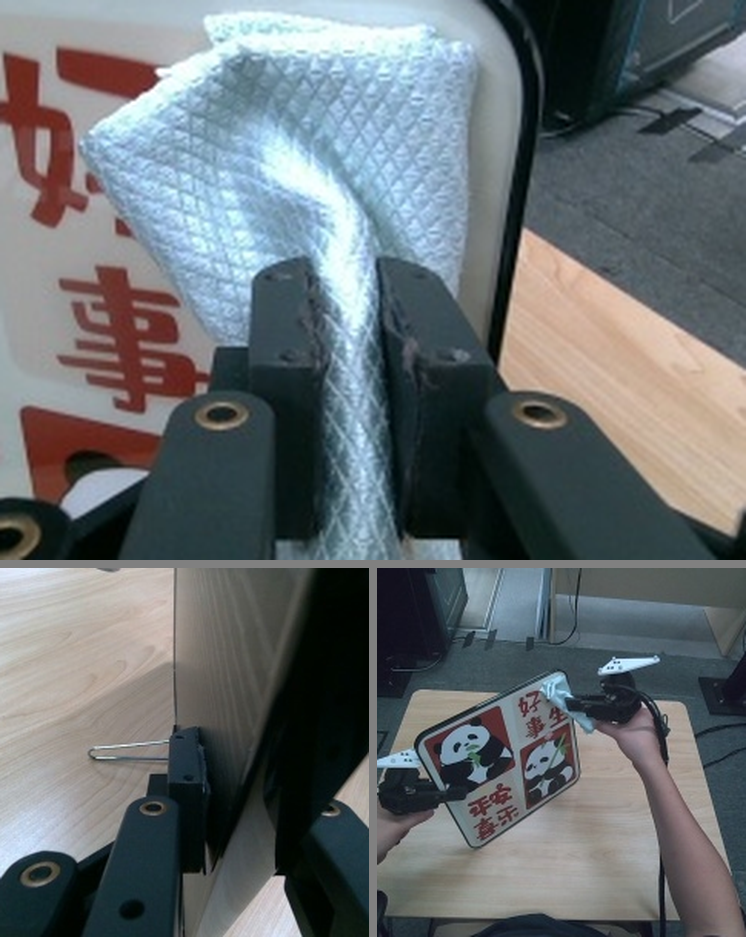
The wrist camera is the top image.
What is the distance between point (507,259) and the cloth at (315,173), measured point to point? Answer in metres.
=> 0.059 m.
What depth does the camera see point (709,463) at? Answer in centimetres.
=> 35.6 cm.
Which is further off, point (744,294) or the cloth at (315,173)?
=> Point (744,294).
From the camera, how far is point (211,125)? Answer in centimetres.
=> 9.5 cm.
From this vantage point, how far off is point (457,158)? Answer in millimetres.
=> 103 mm.
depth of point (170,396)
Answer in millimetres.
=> 166 mm.
